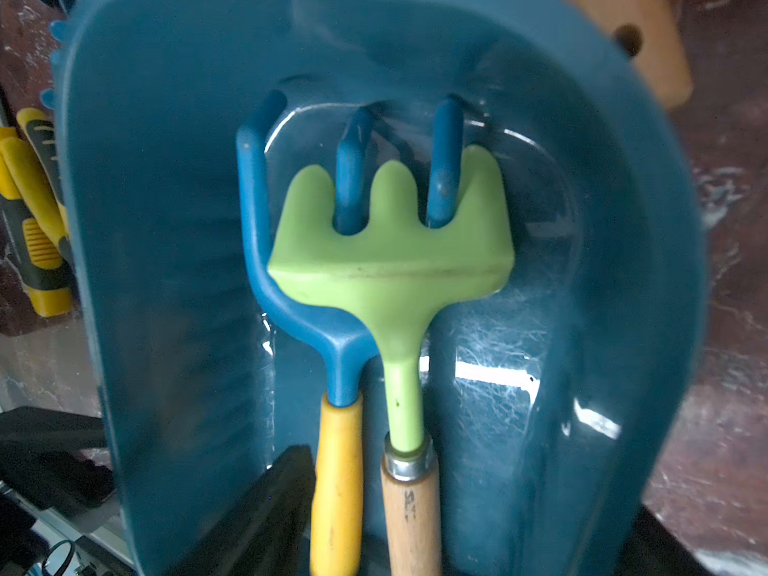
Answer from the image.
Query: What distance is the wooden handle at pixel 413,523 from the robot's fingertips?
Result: 59 mm
